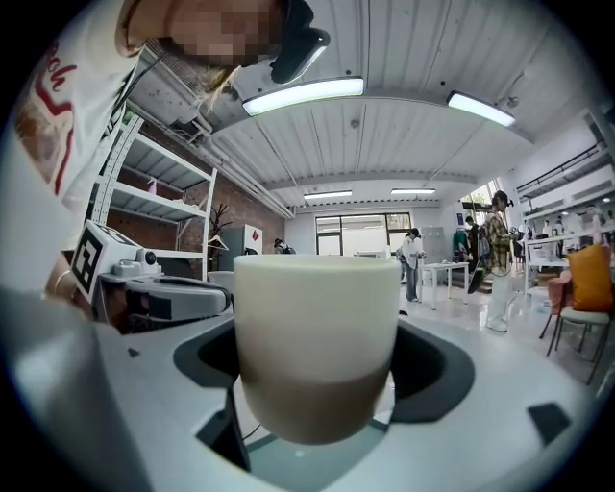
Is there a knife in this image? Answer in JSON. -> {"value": false}
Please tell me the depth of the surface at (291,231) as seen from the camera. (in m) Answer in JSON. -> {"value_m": 5.14}
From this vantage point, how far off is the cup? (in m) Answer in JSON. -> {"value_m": 0.06}
